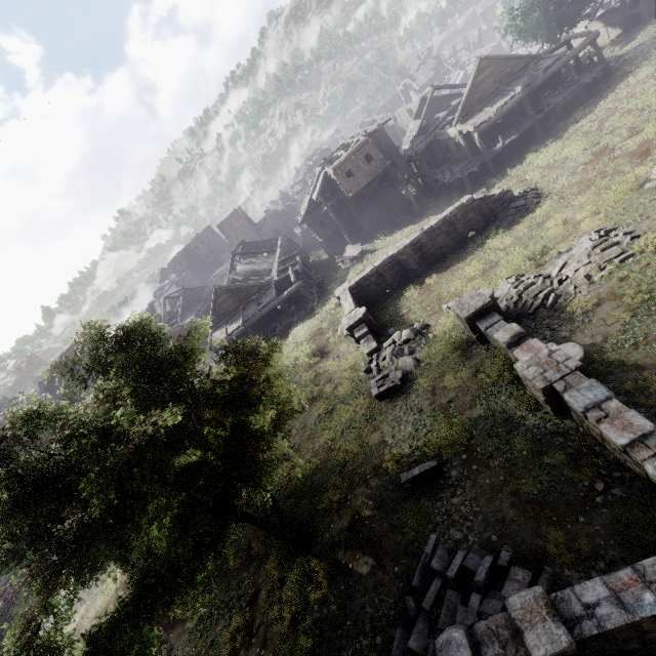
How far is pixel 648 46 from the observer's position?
25.0 metres

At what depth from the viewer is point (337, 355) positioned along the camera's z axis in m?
21.2

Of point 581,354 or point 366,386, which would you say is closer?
point 581,354

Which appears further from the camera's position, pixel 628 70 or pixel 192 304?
pixel 192 304

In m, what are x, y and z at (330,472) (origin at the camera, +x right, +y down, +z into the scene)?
(0.11, 5.99, 13.65)

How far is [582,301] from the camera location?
481 inches

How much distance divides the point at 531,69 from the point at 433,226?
19087 millimetres

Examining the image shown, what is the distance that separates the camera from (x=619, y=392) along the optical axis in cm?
899

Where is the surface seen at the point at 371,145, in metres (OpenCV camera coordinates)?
(4.19, -17.60, 31.55)

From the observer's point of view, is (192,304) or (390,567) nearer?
(390,567)

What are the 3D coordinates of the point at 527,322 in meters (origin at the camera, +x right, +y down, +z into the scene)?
(8.10, -0.23, 13.33)

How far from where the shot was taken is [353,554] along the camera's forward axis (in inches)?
397

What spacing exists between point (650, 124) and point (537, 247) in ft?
31.9

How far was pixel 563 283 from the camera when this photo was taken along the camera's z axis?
1372 centimetres

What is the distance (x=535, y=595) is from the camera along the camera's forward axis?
532 centimetres

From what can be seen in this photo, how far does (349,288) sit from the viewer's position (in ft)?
75.6

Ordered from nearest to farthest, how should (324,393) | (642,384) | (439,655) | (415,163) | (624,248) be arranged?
(439,655)
(642,384)
(624,248)
(324,393)
(415,163)

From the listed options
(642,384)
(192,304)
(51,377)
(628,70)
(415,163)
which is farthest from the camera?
(51,377)

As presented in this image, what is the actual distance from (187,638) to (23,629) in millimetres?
7333

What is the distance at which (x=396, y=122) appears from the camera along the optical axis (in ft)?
208

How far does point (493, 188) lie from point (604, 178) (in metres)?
10.7

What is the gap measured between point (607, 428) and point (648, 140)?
1765cm

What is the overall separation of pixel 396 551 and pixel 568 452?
5.50 meters
